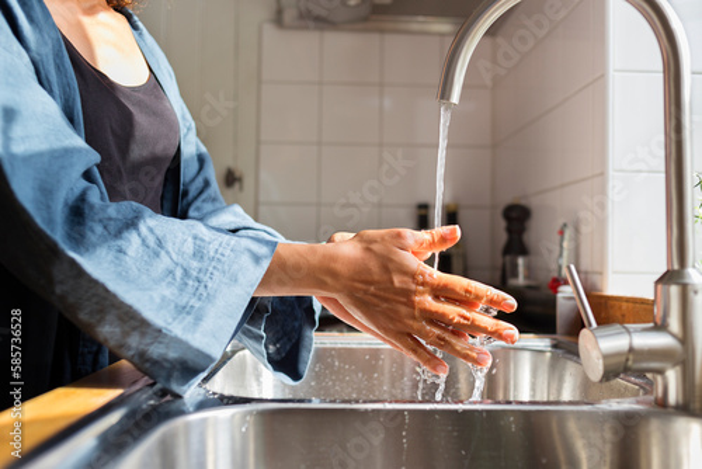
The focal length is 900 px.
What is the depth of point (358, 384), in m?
0.77
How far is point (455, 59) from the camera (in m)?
0.59
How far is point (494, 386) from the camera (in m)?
0.77
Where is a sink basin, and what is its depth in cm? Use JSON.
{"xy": [400, 377], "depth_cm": 77.8}
